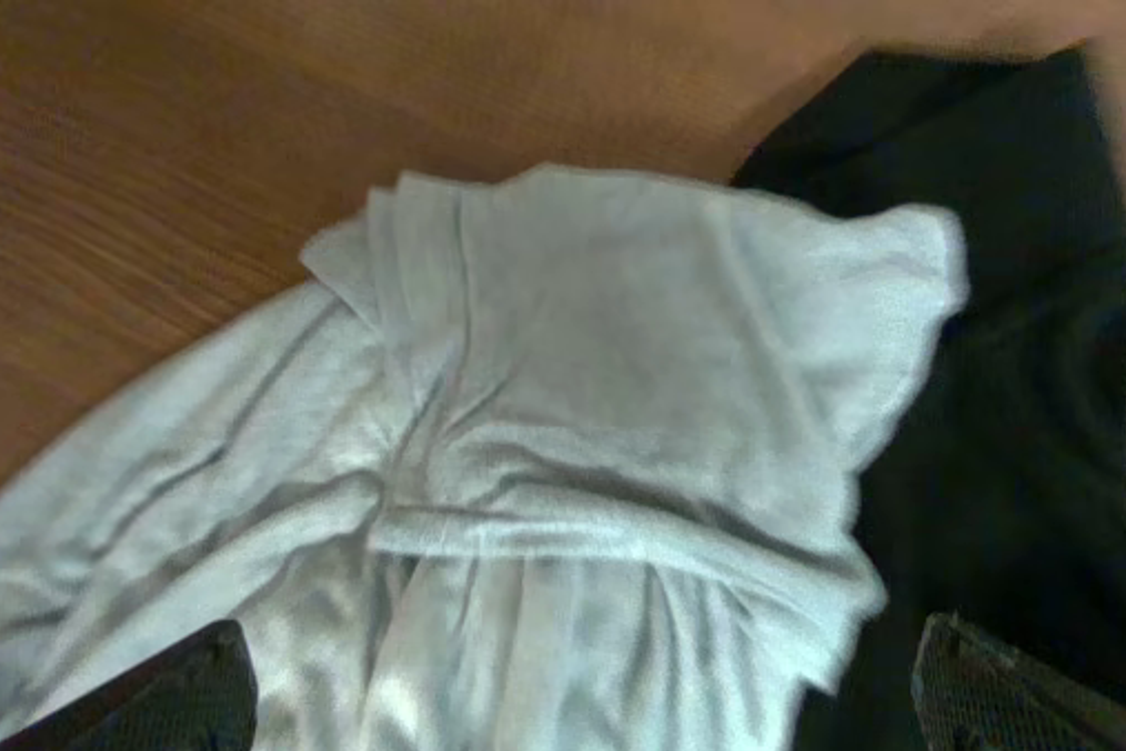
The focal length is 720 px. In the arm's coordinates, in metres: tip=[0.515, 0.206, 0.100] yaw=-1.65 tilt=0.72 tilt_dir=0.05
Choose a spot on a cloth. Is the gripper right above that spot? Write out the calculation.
Cloth: pixel (487, 469)
Spot straight below the gripper: (620, 630)
Gap right in the picture ≈ -0.033 m
Gap up in the picture ≈ 0.037 m
Picture right, in the arm's axes = (cos(yaw), sin(yaw)) = (cos(-1.65), sin(-1.65)) = (-0.079, -0.997)
Picture up, in the arm's axes = (-sin(yaw), cos(yaw)) = (0.997, -0.079)
Move = gap right × picture right + gap up × picture up = -0.033 × (-0.079, -0.997) + 0.037 × (0.997, -0.079) = (0.039, 0.030) m
New position = tip + move = (0.515, 0.206) + (0.039, 0.030) = (0.554, 0.236) m
Length of the move = √(0.039² + 0.030²) = 0.049 m
Lined up (within 0.02 m)? 0.049 ≥ 0.02, so no
